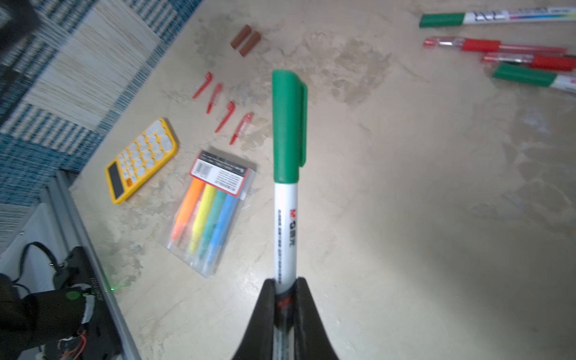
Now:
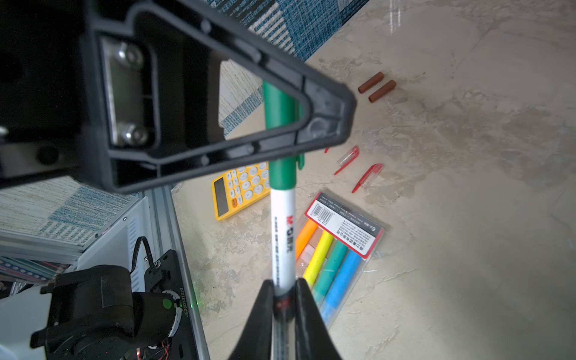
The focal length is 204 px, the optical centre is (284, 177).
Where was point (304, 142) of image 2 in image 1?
moved
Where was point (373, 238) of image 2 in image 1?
[241, 178]
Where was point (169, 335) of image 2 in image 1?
[83, 322]
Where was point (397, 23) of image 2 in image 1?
out of view
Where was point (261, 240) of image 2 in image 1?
[160, 210]
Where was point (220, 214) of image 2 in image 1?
[116, 197]
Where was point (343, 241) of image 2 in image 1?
[221, 188]
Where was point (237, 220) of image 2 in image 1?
[137, 198]
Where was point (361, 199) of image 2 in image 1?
[237, 148]
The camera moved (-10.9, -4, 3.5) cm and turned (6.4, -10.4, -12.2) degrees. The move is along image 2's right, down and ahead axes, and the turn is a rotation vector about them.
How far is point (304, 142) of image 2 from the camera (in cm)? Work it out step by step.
In image 1: it moved, so can't triangulate
Estimated depth ≈ 6.5 cm
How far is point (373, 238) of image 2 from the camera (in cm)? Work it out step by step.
In image 1: (241, 178)
Lens distortion: small
With the camera's turn undone = (241, 178) rotated by (-6.4, 10.4, 12.2) degrees = (277, 195)
Shift in x = 277 − 373 = -96 px
Pixels from centre = 277 − 284 = -7 px
Depth = (focal length × move right − pixels from centre × move ahead) / shift = (204 × (-10.9) − (-7) × 3.5) / (-96) = (-2223.6 − (-24.5)) / (-96) = -2199.1 / (-96) = 22.9 cm
